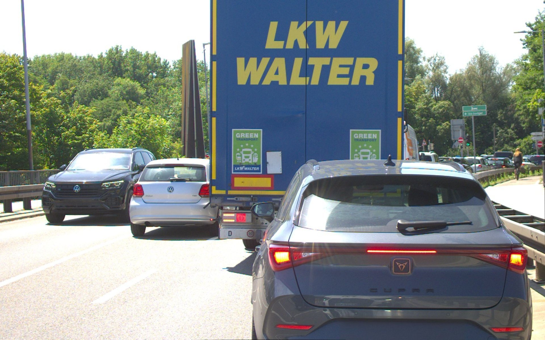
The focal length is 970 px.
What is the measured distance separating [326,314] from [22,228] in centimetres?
1582

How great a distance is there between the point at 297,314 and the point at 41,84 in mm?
32904

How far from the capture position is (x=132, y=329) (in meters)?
8.43

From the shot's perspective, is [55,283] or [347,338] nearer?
[347,338]

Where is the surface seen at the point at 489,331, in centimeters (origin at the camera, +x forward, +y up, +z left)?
(526, -89, -119)

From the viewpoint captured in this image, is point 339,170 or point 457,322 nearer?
point 457,322

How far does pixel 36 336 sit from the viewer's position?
804cm

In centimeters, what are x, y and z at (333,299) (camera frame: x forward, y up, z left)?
(532, -73, -34)

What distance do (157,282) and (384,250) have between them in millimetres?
6484

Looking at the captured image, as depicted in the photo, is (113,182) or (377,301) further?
(113,182)

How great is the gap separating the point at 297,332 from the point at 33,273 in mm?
7717

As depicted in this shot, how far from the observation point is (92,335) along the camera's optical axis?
320 inches

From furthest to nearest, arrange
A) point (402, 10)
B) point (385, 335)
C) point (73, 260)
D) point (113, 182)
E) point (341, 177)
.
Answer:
point (113, 182), point (73, 260), point (402, 10), point (341, 177), point (385, 335)

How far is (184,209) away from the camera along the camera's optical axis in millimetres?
17225

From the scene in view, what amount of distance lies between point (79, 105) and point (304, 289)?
45291mm

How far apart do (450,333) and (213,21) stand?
8.14 meters

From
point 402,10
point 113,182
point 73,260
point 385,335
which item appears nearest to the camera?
point 385,335

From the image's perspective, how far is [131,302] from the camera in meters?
9.90

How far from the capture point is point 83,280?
1167cm

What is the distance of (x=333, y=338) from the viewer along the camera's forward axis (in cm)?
531

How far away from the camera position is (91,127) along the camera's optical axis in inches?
1933

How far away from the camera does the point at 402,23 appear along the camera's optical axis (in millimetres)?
12524

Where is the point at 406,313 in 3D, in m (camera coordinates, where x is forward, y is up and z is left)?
(5.26, -0.79, -0.73)
